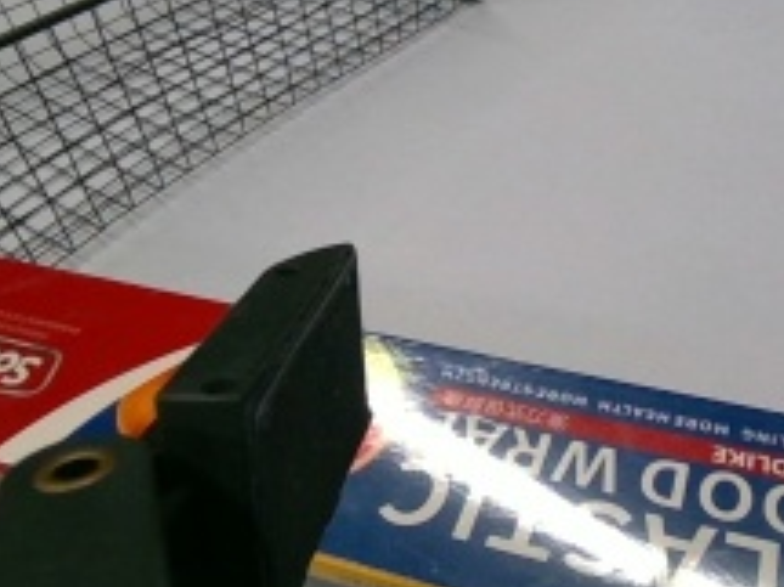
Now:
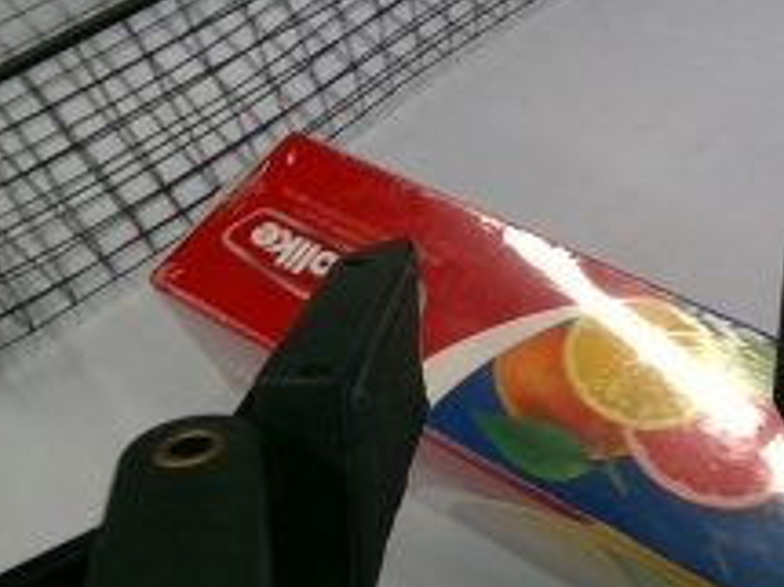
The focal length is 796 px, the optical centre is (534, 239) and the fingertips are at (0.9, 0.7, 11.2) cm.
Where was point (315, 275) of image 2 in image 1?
out of view
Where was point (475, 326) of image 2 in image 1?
[104, 377]
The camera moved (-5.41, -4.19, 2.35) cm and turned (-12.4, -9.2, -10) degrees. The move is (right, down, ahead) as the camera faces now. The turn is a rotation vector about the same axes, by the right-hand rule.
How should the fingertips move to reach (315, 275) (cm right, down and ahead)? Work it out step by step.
In image 1: out of view, so can't triangulate
Depth by eye ≈ 17.6 cm
Right of the camera = (x − centre x) × depth ÷ focal length = (315 − 534) × 17.6 ÷ 796 = -4.8 cm
Down from the camera = (y − centre y) × depth ÷ focal length = (275 − 239) × 17.6 ÷ 796 = 0.8 cm
From the fingertips = (right, down, depth) − fingertips = (-4.8, 0.8, 17.6) − (0.9, 0.7, 11.2) = (-5.7, 0.1, 6.4) cm
Between the fingers? no
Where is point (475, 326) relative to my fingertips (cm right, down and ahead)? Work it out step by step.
In image 1: (104, 377)
Lens distortion: small
Corrected for the turn = (104, 377) rotated by (12.4, 9.2, 10) degrees = (257, 140)
Shift in x = 257 − 475 = -218 px
Pixels from centre = 257 − 534 = -277 px
Depth = (focal length × move right − pixels from centre × move ahead) ÷ shift = (796 × (-5.41) − (-277) × 2.35) ÷ (-218) = (-4306.36 − (-650.95)) ÷ (-218) = -3655.41 ÷ (-218) = 16.8 cm
Right of the camera = (x − centre x) × depth ÷ focal length = (475 − 534) × 16.8 ÷ 796 = -1.2 cm
Down from the camera = (y − centre y) × depth ÷ focal length = (326 − 239) × 16.8 ÷ 796 = 1.8 cm
From the fingertips = (right, down, depth) − fingertips = (-1.2, 1.8, 16.8) − (0.9, 0.7, 11.2) = (-2.1, 1.1, 5.6) cm
Between the fingers? no
